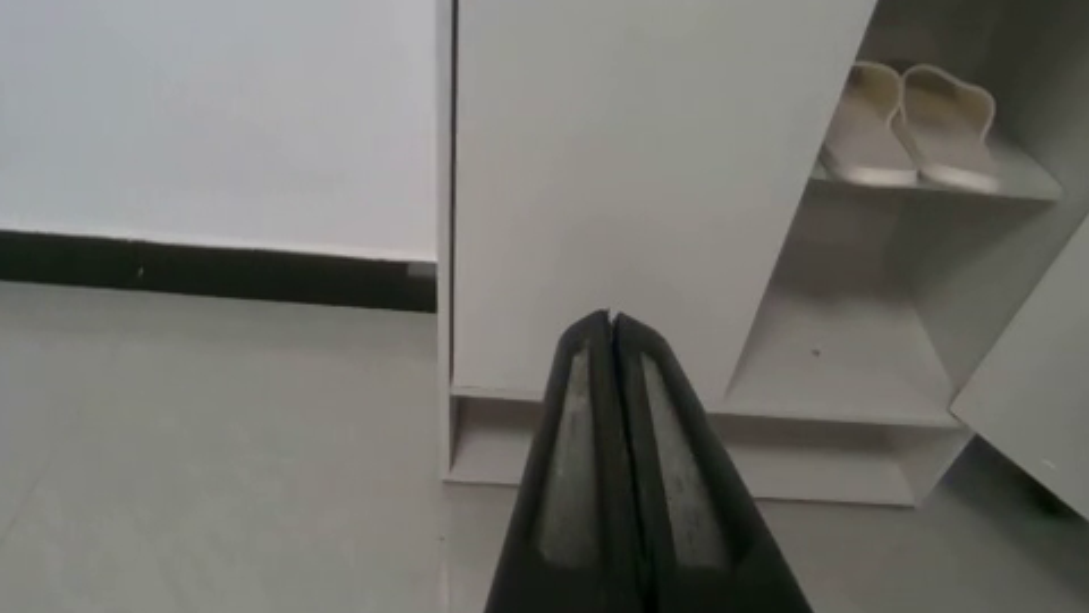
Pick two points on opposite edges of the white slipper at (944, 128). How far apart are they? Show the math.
True span ≈ 8.8 cm
Edges: (895, 128), (990, 128)
Span in the image = 990 - 895 = 95 px
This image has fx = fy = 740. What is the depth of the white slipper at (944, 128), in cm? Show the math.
Distance from the camera = focal length · true span / span in the image = 740 · 8.8 / 95 = 68.5 cm
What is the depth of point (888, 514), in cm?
83.7
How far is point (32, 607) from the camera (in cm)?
66.8
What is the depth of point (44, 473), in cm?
76.4
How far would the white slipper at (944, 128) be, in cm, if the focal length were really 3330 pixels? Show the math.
Distance from the camera = focal length · true span / span in the image = 3330 · 8.8 / 95 = 308.5 cm
